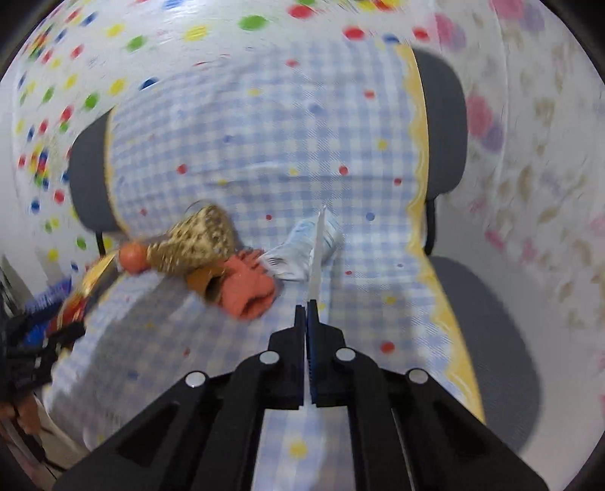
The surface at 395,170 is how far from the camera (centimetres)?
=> 30.3 centimetres
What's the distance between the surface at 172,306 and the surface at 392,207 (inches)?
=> 14.0 inches
